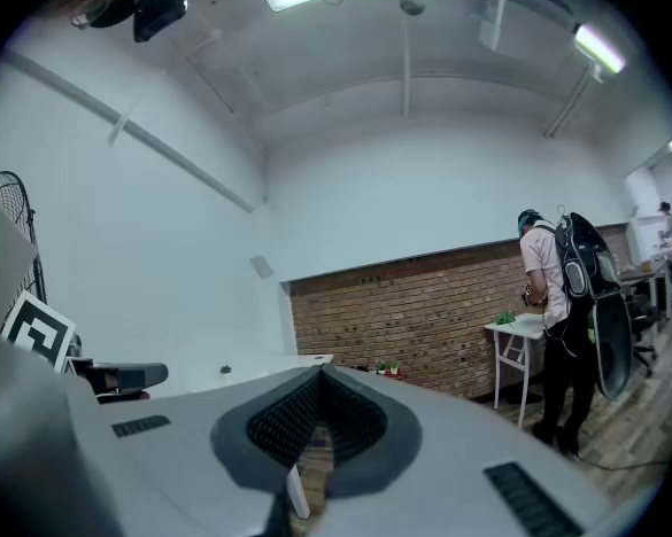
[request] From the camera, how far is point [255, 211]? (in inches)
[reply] 59
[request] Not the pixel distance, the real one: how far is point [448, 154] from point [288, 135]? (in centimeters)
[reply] 174
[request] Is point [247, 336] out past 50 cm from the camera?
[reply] yep
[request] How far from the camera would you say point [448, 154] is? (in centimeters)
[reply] 138
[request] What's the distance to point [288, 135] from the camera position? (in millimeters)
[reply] 1759
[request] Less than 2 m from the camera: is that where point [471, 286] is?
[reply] yep
